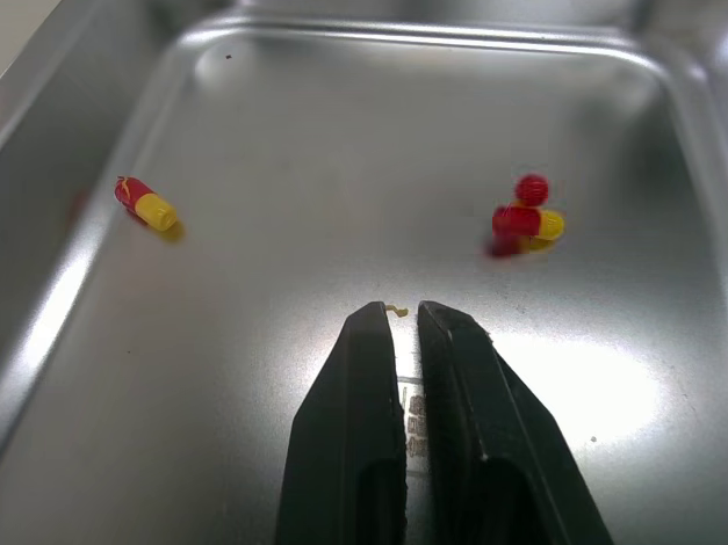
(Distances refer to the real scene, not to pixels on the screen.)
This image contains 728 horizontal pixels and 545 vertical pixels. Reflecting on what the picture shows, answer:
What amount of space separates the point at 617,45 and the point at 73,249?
0.568ft

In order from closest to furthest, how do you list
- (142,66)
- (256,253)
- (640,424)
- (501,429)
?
(501,429) < (640,424) < (256,253) < (142,66)

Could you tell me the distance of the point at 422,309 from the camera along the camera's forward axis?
10.0 cm

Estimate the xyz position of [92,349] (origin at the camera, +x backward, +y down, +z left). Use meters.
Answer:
(-0.101, 0.017, 0.061)

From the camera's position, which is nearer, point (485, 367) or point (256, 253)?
point (485, 367)

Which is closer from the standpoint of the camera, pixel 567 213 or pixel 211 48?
pixel 567 213

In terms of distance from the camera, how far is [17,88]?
11.2cm

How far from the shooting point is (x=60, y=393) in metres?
0.097

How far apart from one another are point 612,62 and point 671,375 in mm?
104

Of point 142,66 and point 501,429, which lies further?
point 142,66

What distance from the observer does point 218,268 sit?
4.37 inches

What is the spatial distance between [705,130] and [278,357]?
135 millimetres

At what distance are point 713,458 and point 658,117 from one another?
0.320 feet

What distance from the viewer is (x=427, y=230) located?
116 millimetres

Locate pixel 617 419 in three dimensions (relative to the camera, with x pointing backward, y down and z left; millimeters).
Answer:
(-91, 30, -51)

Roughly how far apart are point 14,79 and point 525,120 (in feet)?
0.452

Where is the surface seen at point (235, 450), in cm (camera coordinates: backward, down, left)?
(-9.0, 3.6, 2.6)

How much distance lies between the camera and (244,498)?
0.283ft

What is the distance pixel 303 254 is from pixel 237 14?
0.098 meters

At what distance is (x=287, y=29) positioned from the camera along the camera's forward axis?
0.156m

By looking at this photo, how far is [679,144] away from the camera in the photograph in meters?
0.129

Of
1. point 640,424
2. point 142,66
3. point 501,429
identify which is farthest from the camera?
point 142,66

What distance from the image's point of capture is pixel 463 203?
12.0cm
